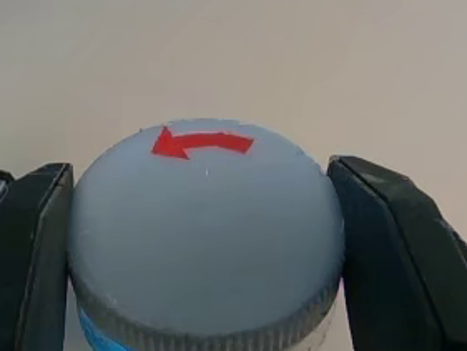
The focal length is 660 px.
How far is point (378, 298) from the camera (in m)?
0.10
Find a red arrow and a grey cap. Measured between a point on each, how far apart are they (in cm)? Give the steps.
Red arrow: at (168, 145), depth: about 12.9 cm
Grey cap: at (205, 245), depth: about 11.2 cm
Offset in the image plane: about 1.8 cm
Depth offset = 12.9 - 11.2 = 1.7 cm
Distance = sqrt(offset in the image plane^2 + depth offset^2) = sqrt(1.8^2 + 1.7^2) = 2.5 cm
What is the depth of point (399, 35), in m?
0.40
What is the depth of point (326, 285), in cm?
10.9
